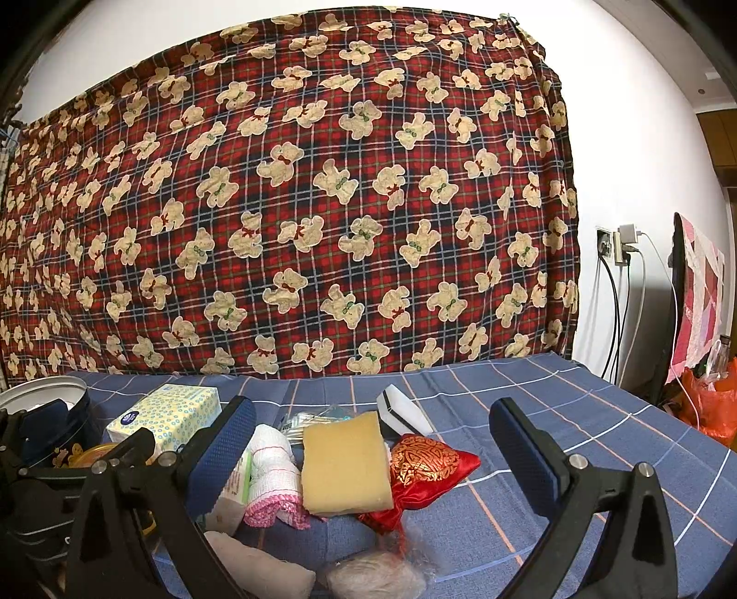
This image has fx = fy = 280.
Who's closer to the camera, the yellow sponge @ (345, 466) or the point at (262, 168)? yellow sponge @ (345, 466)
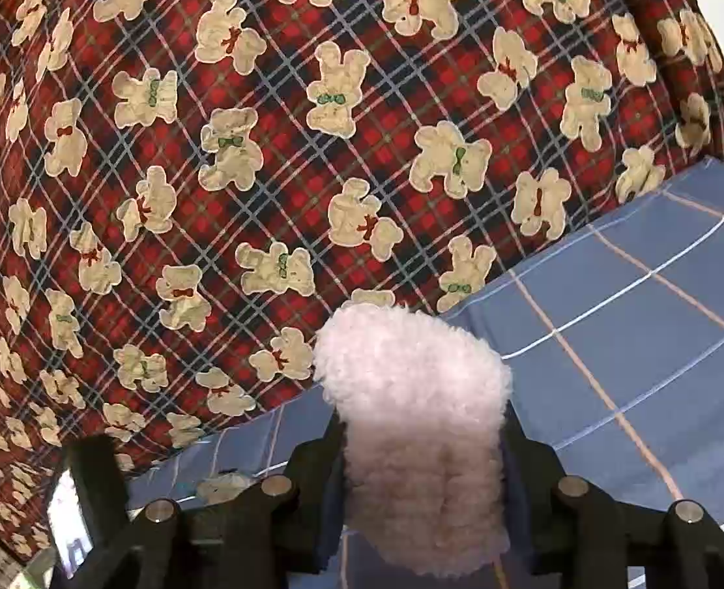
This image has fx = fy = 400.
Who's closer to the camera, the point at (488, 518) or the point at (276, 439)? point at (488, 518)
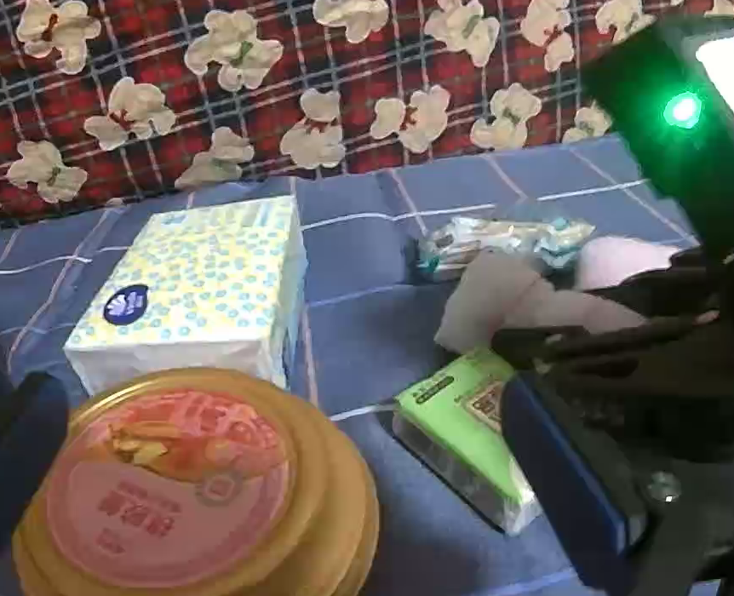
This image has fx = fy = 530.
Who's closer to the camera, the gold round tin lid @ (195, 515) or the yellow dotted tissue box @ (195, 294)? gold round tin lid
